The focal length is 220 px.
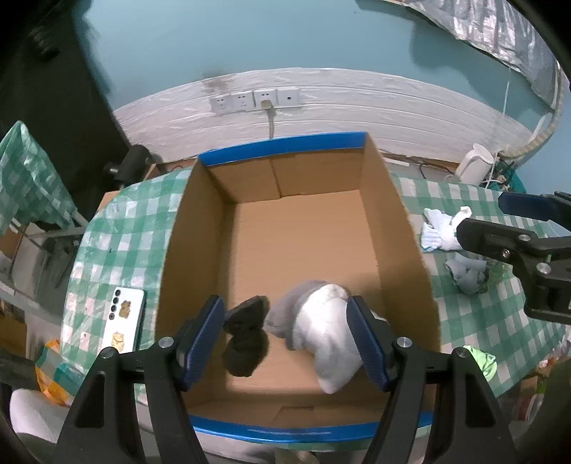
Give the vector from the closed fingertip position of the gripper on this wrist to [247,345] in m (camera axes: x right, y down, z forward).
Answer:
(-0.039, 0.078, 0.085)

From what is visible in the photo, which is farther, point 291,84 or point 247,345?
point 291,84

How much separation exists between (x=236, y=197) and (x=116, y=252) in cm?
26.7

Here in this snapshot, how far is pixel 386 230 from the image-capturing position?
0.737 ft

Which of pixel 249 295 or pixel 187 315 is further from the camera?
pixel 249 295

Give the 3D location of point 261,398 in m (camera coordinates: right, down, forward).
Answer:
(-0.026, 0.185, 0.207)

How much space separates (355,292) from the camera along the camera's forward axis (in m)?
0.259

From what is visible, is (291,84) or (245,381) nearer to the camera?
(245,381)

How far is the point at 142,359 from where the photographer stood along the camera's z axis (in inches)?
2.47

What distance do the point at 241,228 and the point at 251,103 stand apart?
0.623 m

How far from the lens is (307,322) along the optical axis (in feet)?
0.628

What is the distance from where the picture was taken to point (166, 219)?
1.162 feet

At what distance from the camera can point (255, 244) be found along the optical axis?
31.2 cm

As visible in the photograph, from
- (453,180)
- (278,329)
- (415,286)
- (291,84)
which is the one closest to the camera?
(415,286)

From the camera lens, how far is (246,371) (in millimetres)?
215

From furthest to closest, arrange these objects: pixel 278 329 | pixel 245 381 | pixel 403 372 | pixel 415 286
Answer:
pixel 245 381, pixel 278 329, pixel 415 286, pixel 403 372

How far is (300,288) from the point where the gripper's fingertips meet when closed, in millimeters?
98

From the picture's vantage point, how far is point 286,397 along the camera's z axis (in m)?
0.206

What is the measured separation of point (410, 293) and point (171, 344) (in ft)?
0.616

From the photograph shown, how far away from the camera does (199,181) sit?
266 mm

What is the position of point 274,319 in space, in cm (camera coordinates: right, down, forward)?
(-0.9, 7.8, 20.8)

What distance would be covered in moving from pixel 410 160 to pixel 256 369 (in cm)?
103.8

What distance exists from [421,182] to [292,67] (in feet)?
1.896

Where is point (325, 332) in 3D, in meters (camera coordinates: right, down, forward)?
(0.038, 0.083, 0.183)

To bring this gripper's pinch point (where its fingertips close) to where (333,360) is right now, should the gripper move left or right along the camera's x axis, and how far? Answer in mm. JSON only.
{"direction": "right", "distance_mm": 45}

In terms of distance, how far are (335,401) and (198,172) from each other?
0.331 m

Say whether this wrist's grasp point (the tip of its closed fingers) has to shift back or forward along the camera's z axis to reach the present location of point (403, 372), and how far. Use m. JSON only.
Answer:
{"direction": "back", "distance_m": 0.074}
